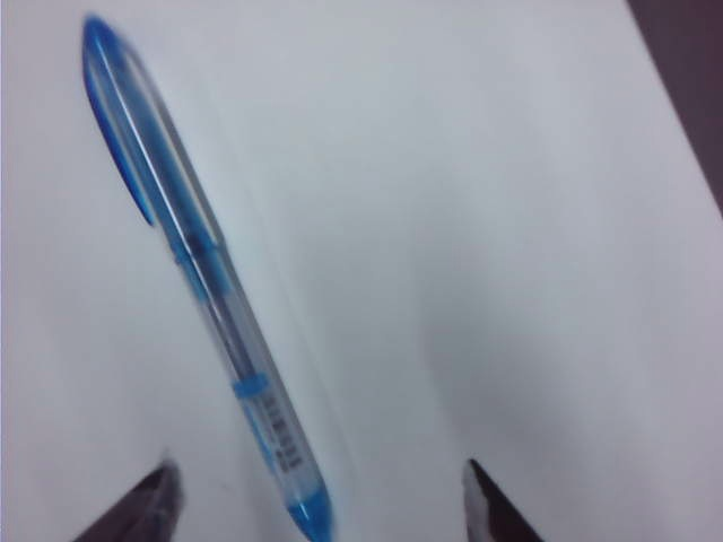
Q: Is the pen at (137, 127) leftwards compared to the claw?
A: Yes.
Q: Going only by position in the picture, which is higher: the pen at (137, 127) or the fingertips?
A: The pen at (137, 127).
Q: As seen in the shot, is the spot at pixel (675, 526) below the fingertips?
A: Yes.
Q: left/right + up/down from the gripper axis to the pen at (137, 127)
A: Left: 5.6 cm, up: 4.1 cm.
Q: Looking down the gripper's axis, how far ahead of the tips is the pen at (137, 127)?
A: About 7.8 cm.
